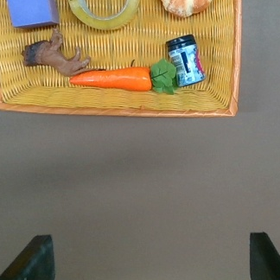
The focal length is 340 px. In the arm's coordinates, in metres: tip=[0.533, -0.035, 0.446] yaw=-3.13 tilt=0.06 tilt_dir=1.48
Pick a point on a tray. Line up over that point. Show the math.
Tray: pixel (229, 11)
Spot straight below the gripper: (167, 112)
Gap right in the picture ≈ 0.102 m
Gap up in the picture ≈ 0.159 m
Picture right, in the arm's axes = (cos(yaw), sin(yaw)) = (cos(-3.13), sin(-3.13)) = (-1.000, -0.012)
Picture up, in the arm's axes = (-sin(yaw), cos(yaw)) = (0.012, -1.000)
Move = gap right × picture right + gap up × picture up = 0.102 × (-1.000, -0.012) + 0.159 × (0.012, -1.000) = (-0.100, -0.160) m
Goal = tip + move = (0.533, -0.035) + (-0.100, -0.160) = (0.433, -0.195) m
Length of the move = √((-0.100)² + (-0.160)²) = 0.189 m
Lined up before the move (within 0.02 m)? 0.189 ≥ 0.02, so no
